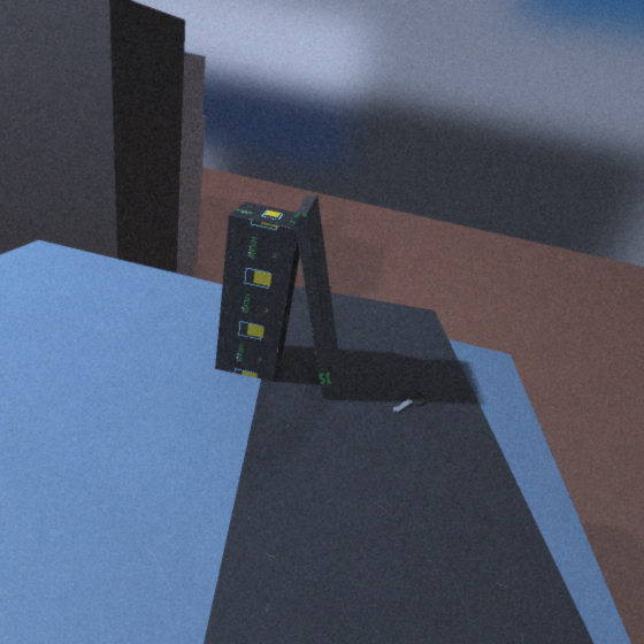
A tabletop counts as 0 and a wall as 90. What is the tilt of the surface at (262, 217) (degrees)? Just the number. 2
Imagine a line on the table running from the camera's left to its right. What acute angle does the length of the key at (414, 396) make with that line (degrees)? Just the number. 46
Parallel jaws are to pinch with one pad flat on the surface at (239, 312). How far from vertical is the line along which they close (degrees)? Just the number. 90
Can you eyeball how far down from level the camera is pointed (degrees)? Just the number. 28
